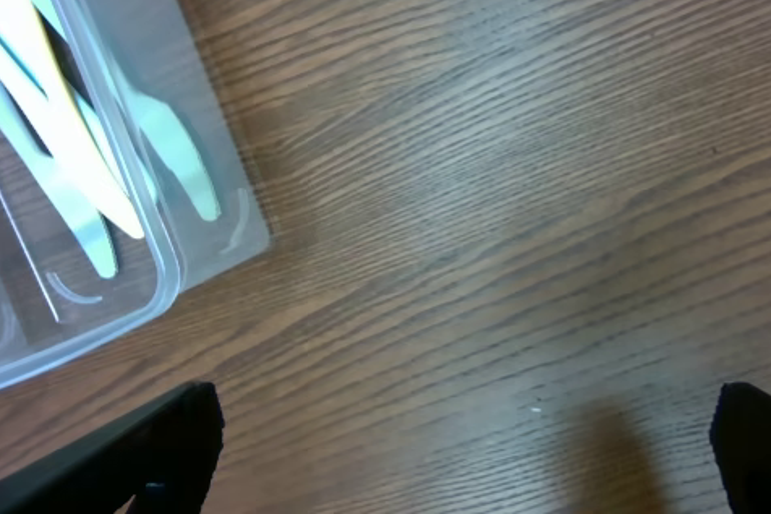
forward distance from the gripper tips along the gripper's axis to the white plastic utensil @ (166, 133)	9 in.
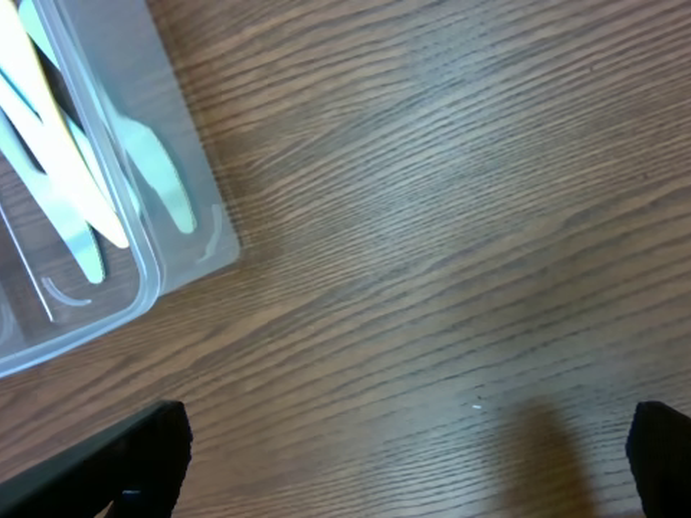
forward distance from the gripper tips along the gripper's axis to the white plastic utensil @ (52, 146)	9 in.
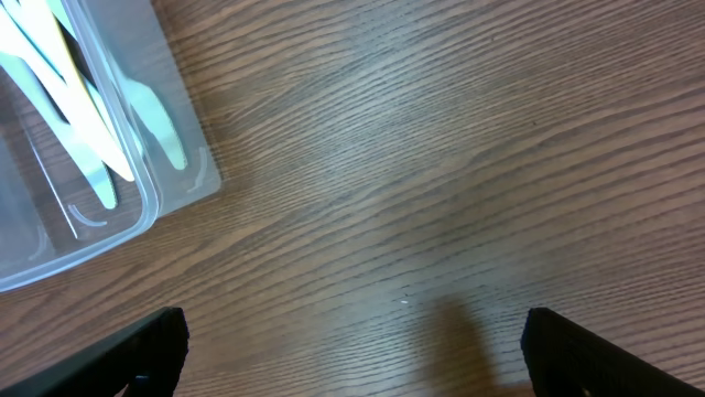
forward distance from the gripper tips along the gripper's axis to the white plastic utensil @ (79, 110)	9 in.
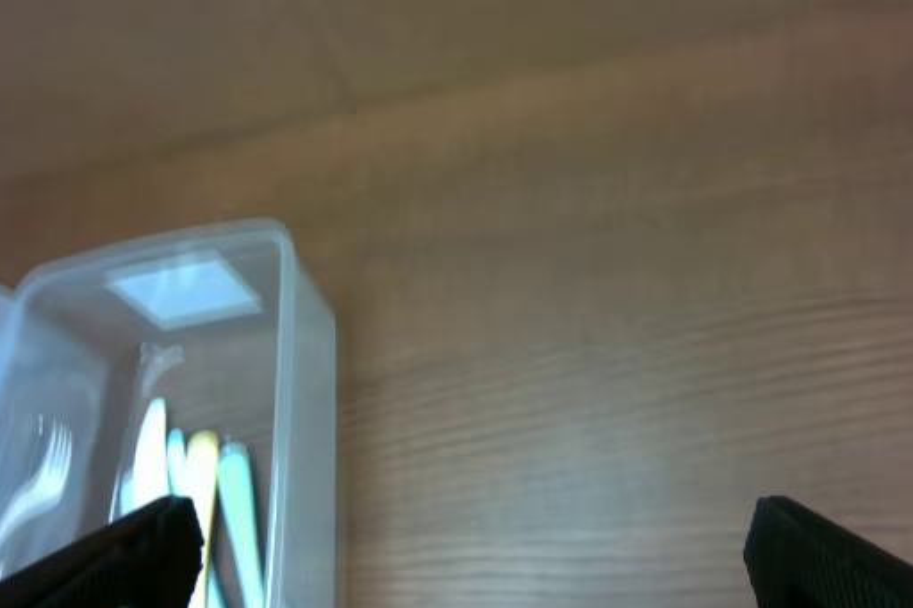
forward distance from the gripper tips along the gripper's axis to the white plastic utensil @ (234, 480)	9 in.
